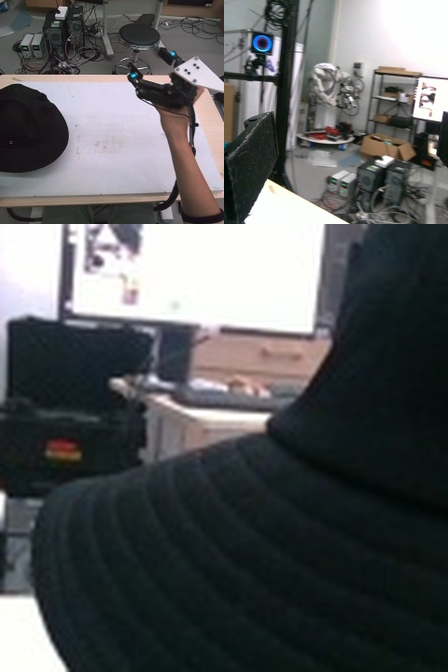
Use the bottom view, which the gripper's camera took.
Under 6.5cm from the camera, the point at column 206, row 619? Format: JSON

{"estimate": false}

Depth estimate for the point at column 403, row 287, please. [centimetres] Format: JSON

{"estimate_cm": 17.9}

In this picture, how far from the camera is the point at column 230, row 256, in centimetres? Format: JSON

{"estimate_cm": 195.7}

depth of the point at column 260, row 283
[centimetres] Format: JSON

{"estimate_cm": 199.5}

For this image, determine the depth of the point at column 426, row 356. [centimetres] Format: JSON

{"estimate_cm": 17.0}

